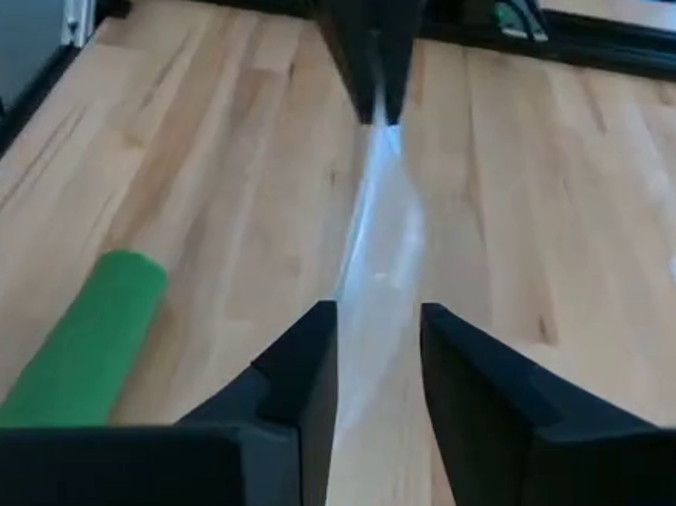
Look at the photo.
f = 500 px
sideways + vertical offset from gripper axis to the green roll near (65, 391)
[a] left: 0.14 meters, up: 0.10 meters
[b] right: 0.14 meters, up: 0.10 meters
[c] right: 0.14 meters, down: 0.10 meters
[d] left: 0.14 meters, down: 0.10 meters
-> [d]
how far forward along the gripper's axis is the green roll near (65, 391) relative to the finger tips
[a] 0.10 meters
[b] 0.18 meters
-> [a]
